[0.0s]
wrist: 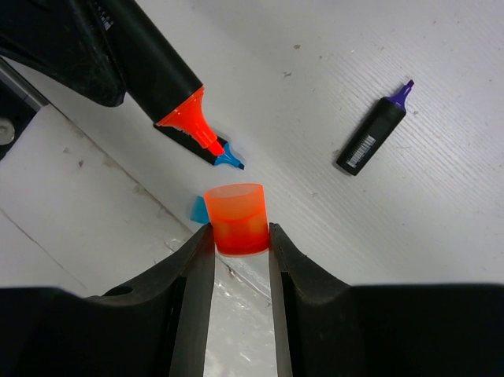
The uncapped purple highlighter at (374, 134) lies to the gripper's right.
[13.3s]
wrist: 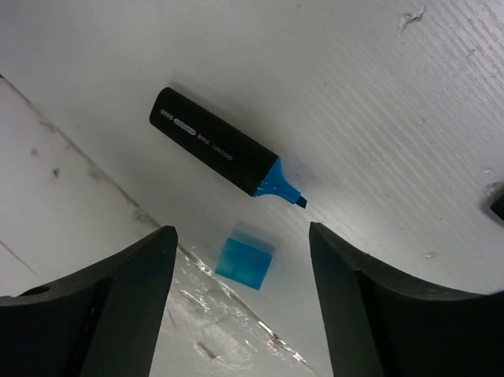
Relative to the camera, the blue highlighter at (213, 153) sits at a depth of 6.5 inches.
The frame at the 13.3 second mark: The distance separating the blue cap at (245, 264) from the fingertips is 2.0 inches.
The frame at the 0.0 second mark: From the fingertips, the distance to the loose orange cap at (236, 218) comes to 0.7 inches.
